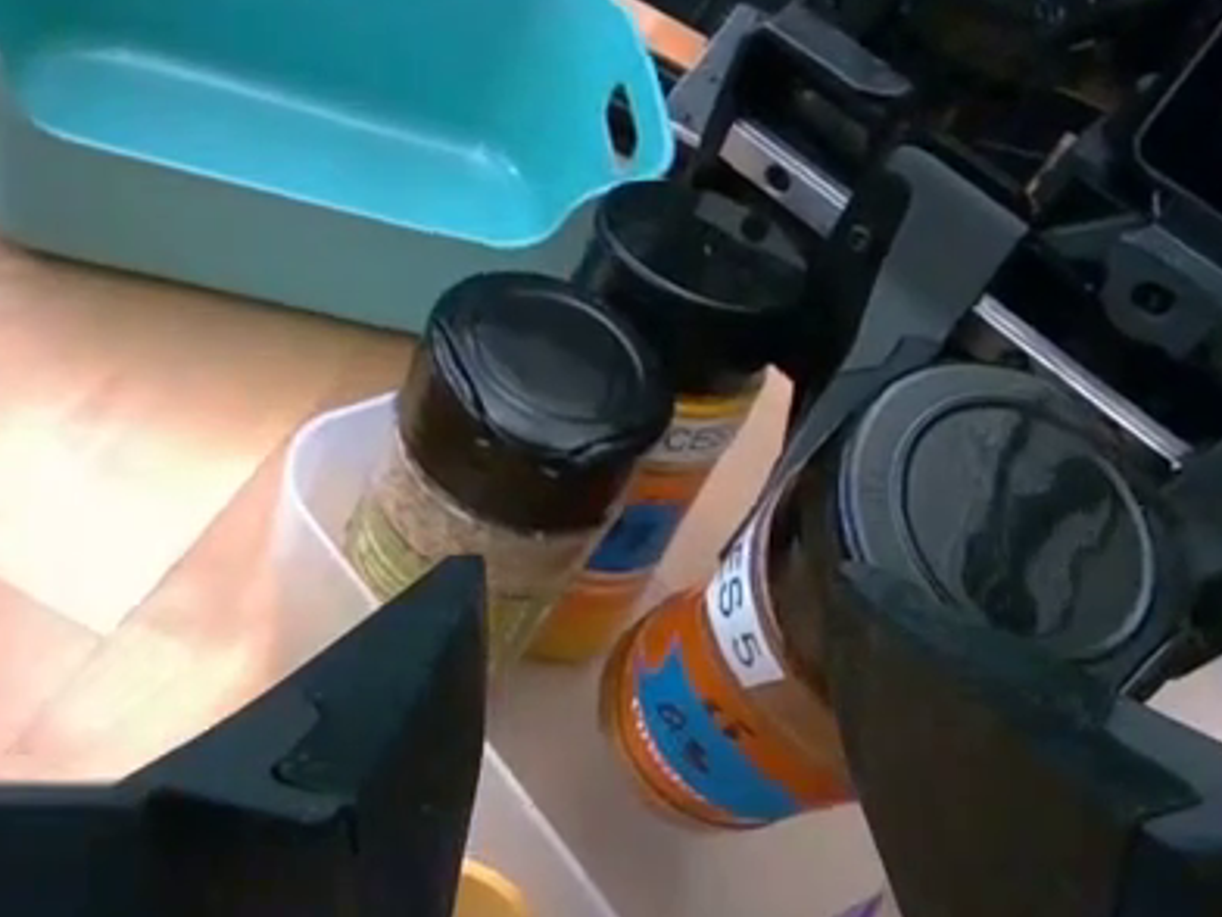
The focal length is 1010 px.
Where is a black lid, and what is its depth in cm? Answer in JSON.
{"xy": [537, 397], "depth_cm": 16.1}
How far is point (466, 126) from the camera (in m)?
0.398
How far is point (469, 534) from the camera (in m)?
0.172
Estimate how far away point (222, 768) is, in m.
0.060
